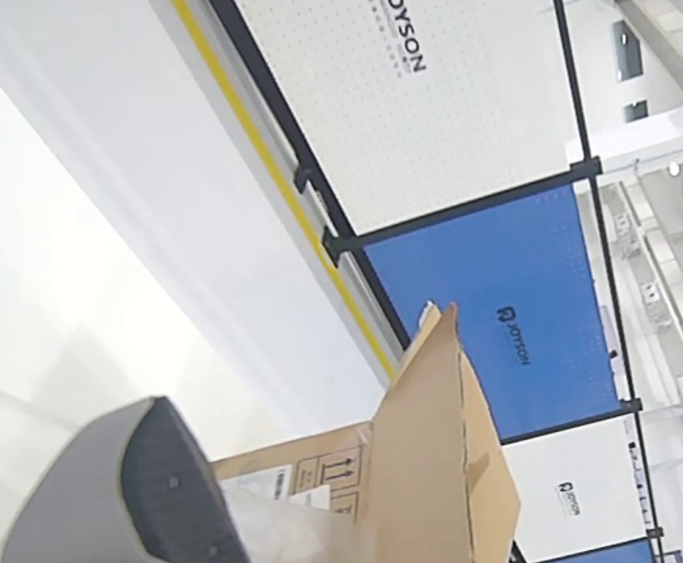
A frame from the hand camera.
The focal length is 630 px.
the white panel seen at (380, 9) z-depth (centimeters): 231
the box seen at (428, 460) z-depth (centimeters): 31
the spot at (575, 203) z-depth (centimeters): 256
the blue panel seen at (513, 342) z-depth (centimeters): 300
